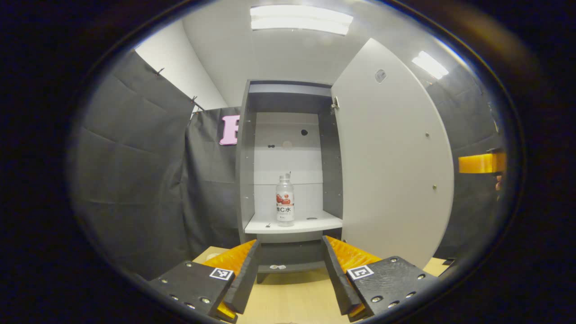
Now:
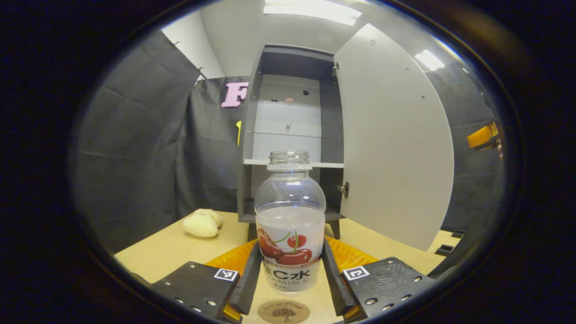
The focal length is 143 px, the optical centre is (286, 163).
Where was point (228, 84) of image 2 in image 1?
[225, 118]
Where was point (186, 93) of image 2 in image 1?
[182, 129]
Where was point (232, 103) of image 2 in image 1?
[230, 140]
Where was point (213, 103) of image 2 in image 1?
[211, 140]
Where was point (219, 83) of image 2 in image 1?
[215, 116]
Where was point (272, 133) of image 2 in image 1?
[272, 183]
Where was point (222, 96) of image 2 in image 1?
[220, 132]
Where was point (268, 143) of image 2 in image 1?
[268, 195]
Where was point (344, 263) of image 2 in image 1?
on the gripper
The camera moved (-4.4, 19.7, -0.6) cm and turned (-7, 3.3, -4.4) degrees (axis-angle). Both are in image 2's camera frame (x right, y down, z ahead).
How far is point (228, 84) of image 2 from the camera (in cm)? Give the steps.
Same point in image 1: (225, 118)
Lens distortion: too large to triangulate
Estimated depth ≈ 115.8 cm
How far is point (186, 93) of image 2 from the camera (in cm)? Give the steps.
Same point in image 1: (182, 129)
Lens distortion: too large to triangulate
Estimated depth ≈ 94.5 cm
